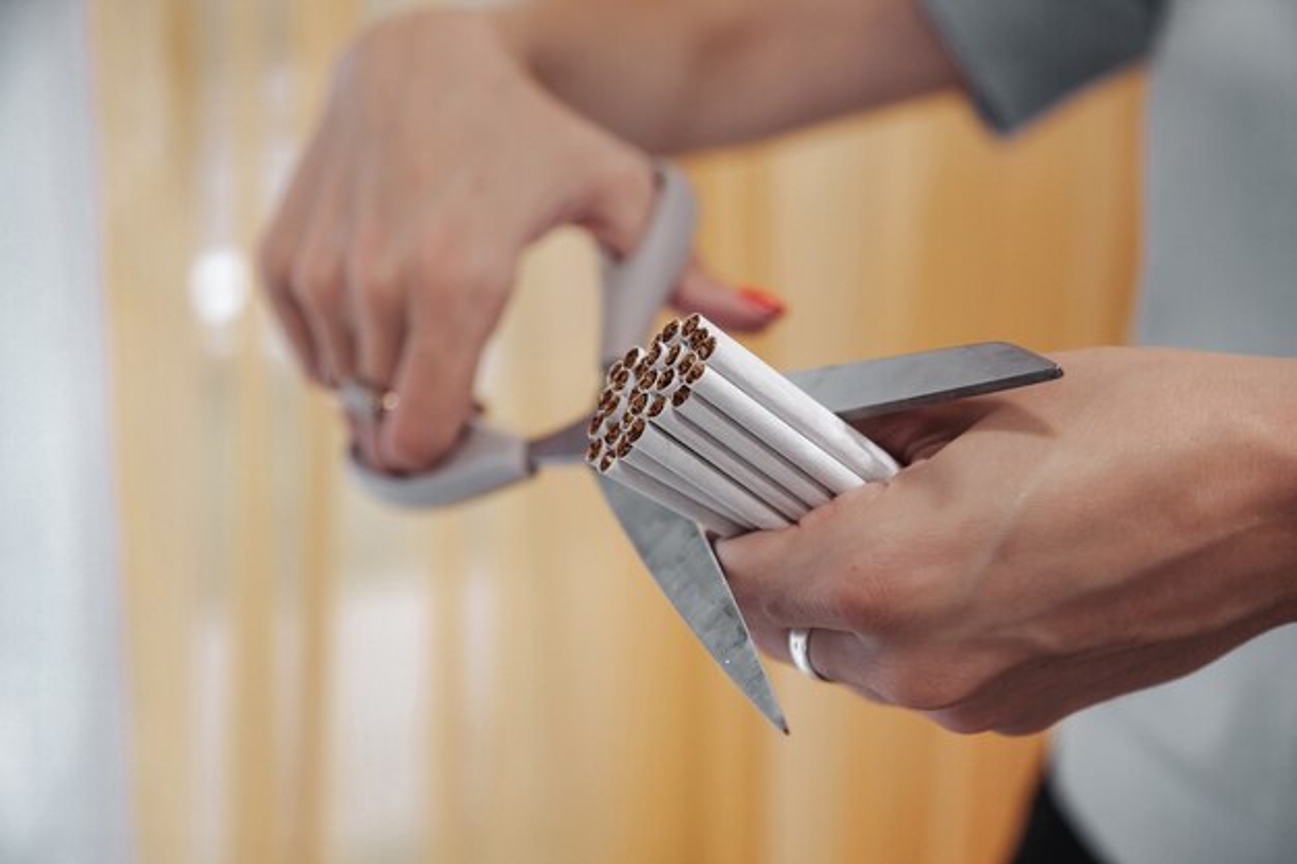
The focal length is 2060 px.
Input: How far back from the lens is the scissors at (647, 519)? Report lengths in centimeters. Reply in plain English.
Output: The scissors at (647, 519) appears at a camera distance of 56.5 centimeters.
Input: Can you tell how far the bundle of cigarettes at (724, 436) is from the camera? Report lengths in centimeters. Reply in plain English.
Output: The camera is separated from the bundle of cigarettes at (724, 436) by 49.2 centimeters.
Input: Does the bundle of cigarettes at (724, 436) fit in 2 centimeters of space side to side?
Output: Nope.
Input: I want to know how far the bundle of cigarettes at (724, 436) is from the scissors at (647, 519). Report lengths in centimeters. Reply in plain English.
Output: The real-world distance between the bundle of cigarettes at (724, 436) and the scissors at (647, 519) is approximately 7.9 centimeters.
